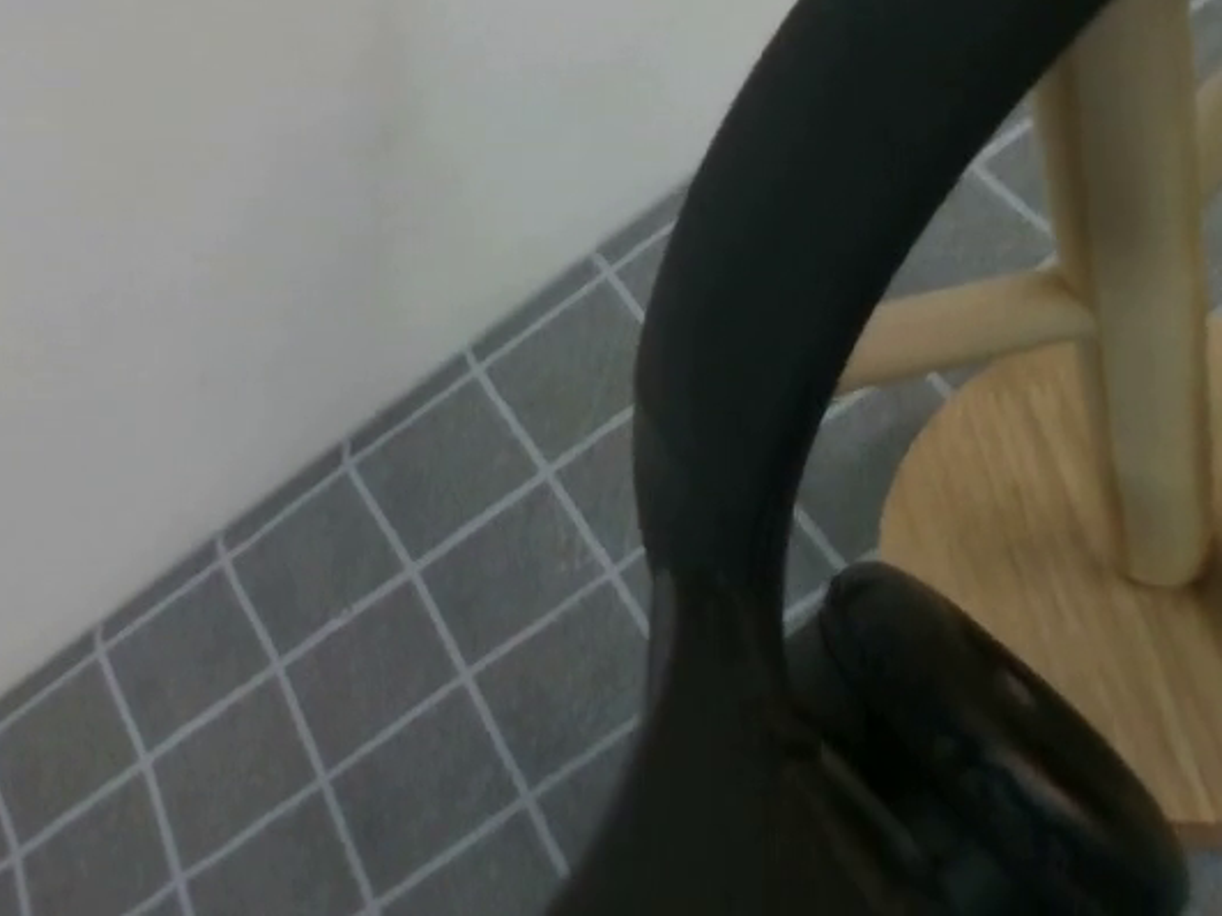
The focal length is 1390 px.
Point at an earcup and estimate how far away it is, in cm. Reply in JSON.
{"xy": [1020, 806], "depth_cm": 19.3}
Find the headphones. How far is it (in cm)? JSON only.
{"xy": [871, 765], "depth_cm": 20.7}
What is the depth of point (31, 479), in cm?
40.4
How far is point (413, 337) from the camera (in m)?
0.427
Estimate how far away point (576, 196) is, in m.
0.419
